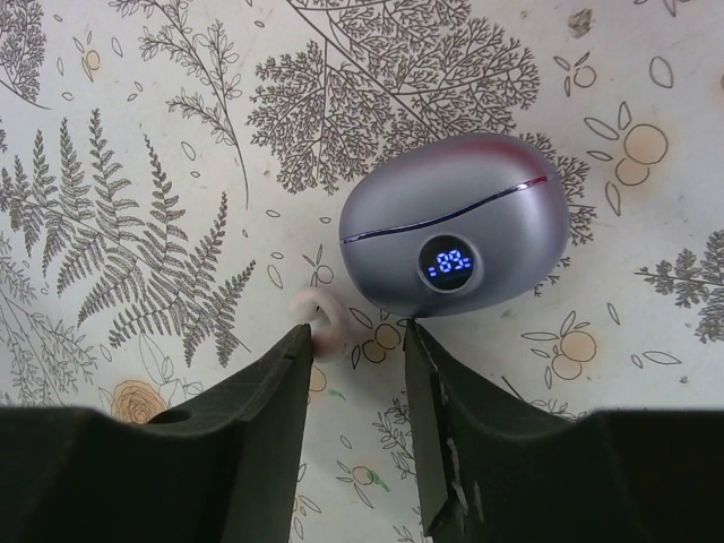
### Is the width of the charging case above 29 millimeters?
Yes

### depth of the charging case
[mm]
113 millimeters

